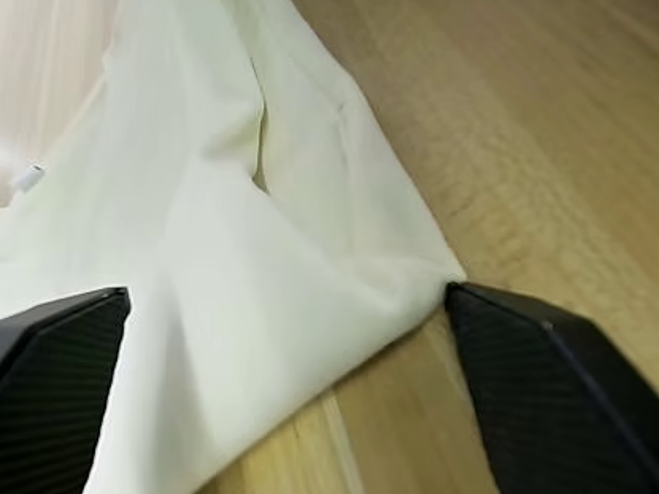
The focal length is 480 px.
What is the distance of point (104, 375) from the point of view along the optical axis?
0.09m

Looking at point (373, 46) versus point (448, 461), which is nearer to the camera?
point (448, 461)

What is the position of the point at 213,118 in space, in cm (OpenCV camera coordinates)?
(-3.5, -3.9, 14.1)

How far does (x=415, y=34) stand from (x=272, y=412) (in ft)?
0.35

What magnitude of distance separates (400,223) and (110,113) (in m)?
0.17

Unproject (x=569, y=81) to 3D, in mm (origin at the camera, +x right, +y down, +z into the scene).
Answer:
(51, -36, 111)

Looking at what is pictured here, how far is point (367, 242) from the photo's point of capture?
10.7cm

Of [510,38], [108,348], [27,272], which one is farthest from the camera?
[27,272]

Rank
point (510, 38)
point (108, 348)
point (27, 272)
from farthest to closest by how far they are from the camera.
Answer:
point (27, 272)
point (510, 38)
point (108, 348)

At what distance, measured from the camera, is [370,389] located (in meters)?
0.11

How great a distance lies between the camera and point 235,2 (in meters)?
0.17

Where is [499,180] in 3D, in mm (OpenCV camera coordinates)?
(37, -15, 110)

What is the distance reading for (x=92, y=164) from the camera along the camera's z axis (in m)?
0.21

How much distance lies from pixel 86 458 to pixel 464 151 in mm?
101

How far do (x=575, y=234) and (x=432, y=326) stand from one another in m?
0.03

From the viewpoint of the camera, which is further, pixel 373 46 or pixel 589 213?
pixel 373 46

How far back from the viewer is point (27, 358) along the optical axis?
6.2 cm

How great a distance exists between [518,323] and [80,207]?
184 millimetres

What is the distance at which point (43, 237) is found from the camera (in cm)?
19.5

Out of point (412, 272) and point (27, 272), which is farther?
point (27, 272)

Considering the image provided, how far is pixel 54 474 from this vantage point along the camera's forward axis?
6.9 cm

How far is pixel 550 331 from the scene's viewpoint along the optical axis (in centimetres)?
7.0

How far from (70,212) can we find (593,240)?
190 mm
